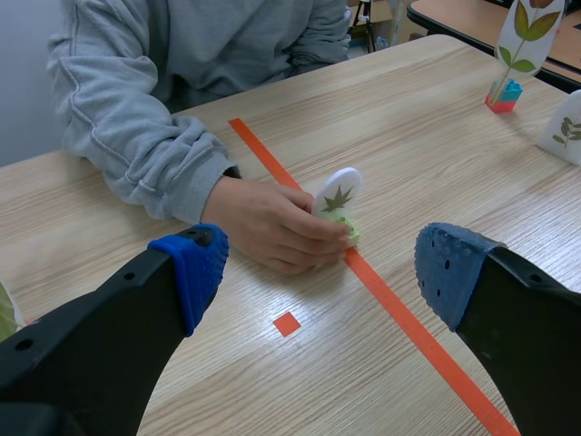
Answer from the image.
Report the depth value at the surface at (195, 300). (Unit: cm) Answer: The surface at (195, 300) has a depth from the camera of 10.8cm.
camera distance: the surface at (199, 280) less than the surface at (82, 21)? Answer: Yes.
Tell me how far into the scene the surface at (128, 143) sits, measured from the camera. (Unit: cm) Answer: The z-distance from the camera to the surface at (128, 143) is 37.2cm.
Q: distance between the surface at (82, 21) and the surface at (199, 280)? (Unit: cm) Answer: The 3D distance between the surface at (82, 21) and the surface at (199, 280) comes to 45.9cm.
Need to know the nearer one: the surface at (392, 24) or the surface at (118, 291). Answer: Weighing the surface at (392, 24) against the surface at (118, 291) for camera distance, the nearer is the surface at (118, 291).
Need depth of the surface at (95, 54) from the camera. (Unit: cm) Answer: The distance between the camera and the surface at (95, 54) comes out to 41.5cm.
